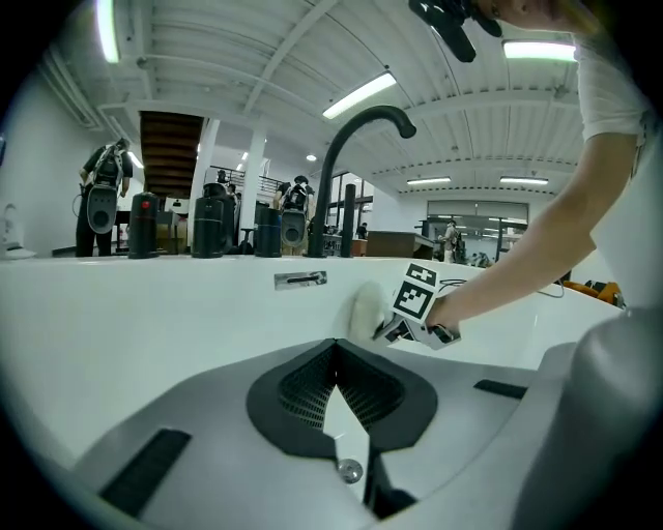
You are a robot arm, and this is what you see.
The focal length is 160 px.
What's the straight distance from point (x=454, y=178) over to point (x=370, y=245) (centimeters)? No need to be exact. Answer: Roughly 437 centimeters.
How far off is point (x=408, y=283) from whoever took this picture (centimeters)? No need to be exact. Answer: Roughly 24 centimeters.
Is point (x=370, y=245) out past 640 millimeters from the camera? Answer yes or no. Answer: Yes.
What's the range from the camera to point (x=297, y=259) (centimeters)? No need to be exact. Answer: Roughly 27 centimeters.
